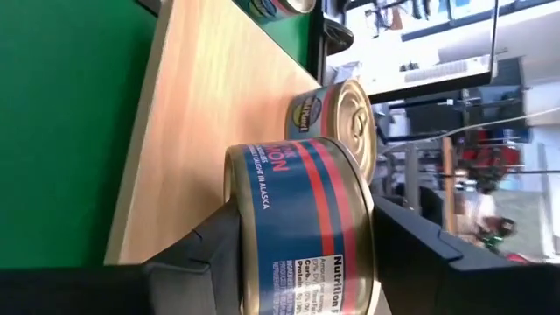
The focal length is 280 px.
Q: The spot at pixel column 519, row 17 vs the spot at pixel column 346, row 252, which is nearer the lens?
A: the spot at pixel column 346, row 252
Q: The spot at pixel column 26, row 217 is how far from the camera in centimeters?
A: 12 centimeters
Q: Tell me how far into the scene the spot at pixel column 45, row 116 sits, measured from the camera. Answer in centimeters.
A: 13 centimeters
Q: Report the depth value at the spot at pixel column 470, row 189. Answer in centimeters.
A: 314 centimeters
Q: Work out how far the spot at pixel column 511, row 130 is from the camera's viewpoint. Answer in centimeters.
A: 330 centimeters
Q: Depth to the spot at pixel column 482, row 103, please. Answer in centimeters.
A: 324 centimeters
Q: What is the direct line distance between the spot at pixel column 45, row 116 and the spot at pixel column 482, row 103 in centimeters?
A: 397 centimeters
